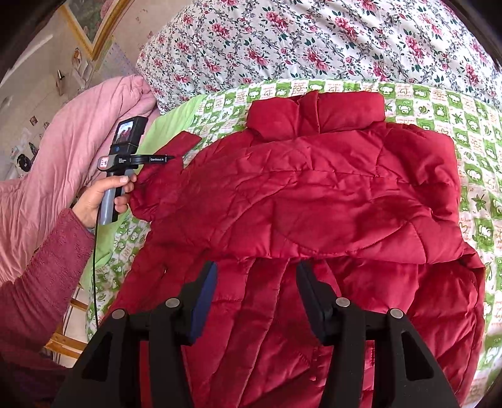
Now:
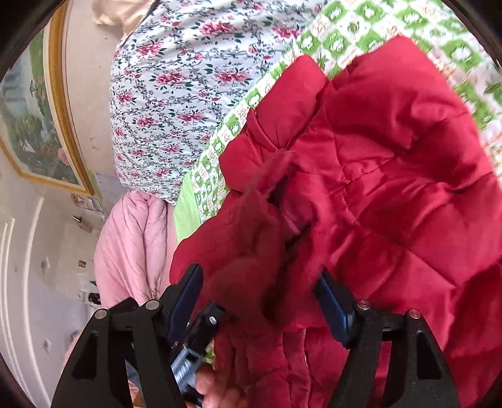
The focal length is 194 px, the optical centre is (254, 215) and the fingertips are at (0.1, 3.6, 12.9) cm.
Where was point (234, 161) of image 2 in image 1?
[271, 112]
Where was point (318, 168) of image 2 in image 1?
[361, 156]
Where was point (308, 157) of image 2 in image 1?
[358, 146]
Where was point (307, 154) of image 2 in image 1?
[358, 144]
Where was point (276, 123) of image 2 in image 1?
[333, 114]
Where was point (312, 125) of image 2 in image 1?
[373, 133]
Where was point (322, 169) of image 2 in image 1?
[364, 158]
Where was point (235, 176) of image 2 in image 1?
[265, 122]
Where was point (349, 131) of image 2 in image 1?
[393, 151]
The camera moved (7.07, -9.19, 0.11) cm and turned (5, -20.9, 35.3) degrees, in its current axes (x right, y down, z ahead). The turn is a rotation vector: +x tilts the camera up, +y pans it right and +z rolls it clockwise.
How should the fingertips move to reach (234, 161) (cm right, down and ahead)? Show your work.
Same point in image 1: (271, 112)
Lens distortion: too large to triangulate
Estimated depth: about 32.6 cm
Right of the camera: about -3.5 cm
Down from the camera: about -9.3 cm
From the fingertips = (right, down, depth) - fingertips = (-3.5, -9.3, 32.6) - (0.1, 3.6, 12.9) = (-3.6, -12.9, 19.7) cm
Would closing now pinch that exact spot? no
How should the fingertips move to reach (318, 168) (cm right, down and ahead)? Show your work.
Same point in image 1: (361, 156)
Lens distortion: too large to triangulate
Estimated depth: about 14.7 cm
Right of the camera: about 5.2 cm
Down from the camera: about -3.8 cm
From the fingertips = (right, down, depth) - fingertips = (5.2, -3.8, 14.7) - (0.1, 3.6, 12.9) = (5.1, -7.4, 1.8) cm
Would closing now pinch that exact spot? no
